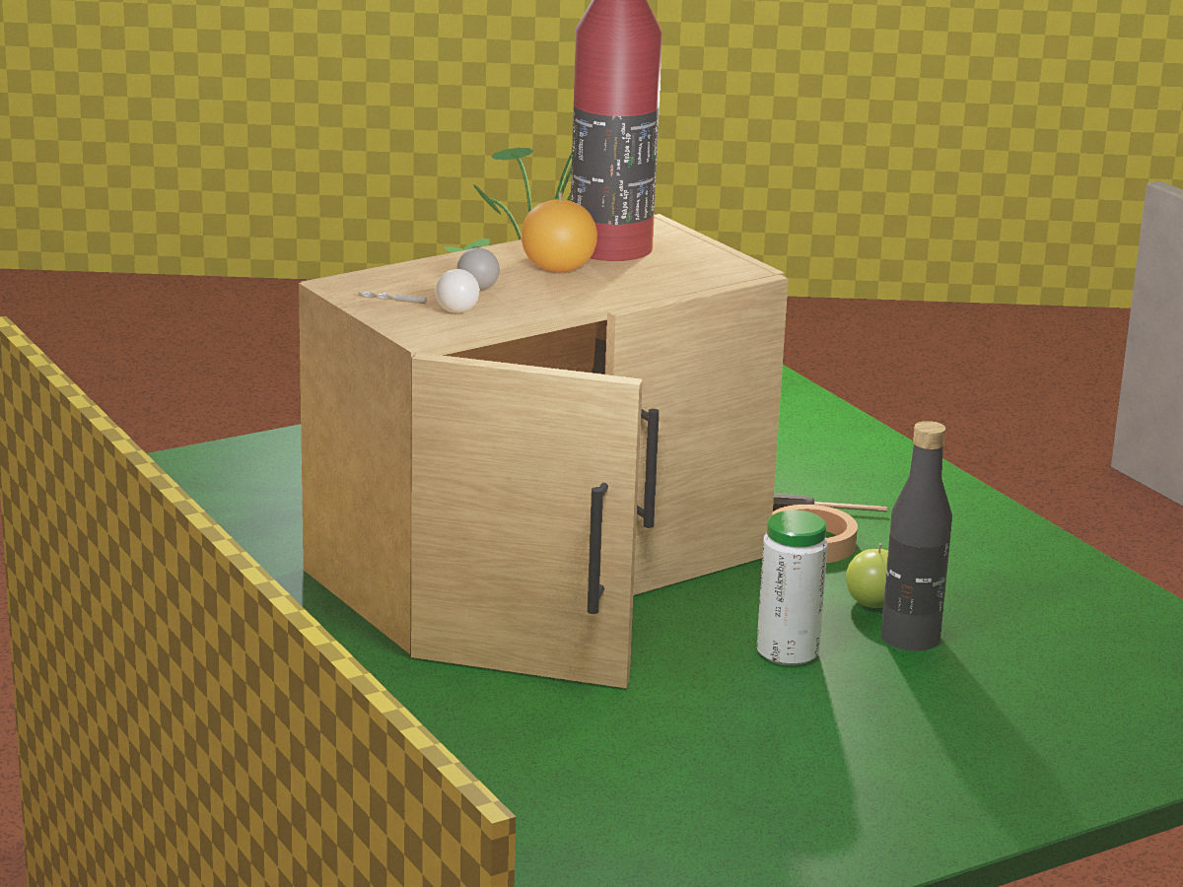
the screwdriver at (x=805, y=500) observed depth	9 feet
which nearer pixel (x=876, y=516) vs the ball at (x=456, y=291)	the ball at (x=456, y=291)
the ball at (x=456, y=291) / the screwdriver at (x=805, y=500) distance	2 feet
